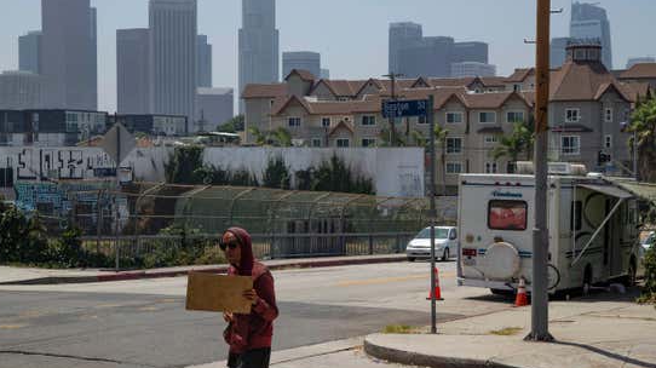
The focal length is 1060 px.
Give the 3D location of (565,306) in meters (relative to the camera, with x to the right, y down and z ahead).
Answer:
(4.48, 2.31, 19.87)

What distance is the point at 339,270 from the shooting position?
33.5m

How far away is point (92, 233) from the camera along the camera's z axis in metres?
32.7

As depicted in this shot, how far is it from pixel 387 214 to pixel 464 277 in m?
23.7

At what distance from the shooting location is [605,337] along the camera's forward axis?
14496 millimetres

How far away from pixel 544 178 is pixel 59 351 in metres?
6.79

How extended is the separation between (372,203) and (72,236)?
17.0m

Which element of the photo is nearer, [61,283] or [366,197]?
[61,283]

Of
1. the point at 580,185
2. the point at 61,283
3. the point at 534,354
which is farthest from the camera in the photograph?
the point at 61,283

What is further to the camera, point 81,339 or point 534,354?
point 81,339

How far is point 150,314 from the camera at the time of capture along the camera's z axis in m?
18.8

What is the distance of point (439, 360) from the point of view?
511 inches

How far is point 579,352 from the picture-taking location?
42.9 feet

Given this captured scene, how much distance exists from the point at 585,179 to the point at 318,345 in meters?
8.78

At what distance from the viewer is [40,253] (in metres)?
31.3

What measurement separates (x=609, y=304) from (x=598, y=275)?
3163 millimetres

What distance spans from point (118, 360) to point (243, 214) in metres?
25.0

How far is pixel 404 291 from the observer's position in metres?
24.7

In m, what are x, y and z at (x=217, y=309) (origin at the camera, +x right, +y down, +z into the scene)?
(-0.84, 0.95, 8.03)

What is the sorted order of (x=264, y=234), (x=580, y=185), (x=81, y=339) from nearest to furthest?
(x=81, y=339) → (x=580, y=185) → (x=264, y=234)

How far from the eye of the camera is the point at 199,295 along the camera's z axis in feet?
26.7

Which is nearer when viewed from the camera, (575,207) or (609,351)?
(609,351)

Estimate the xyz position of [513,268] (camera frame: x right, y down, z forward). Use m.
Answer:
(3.73, 1.69, 21.23)
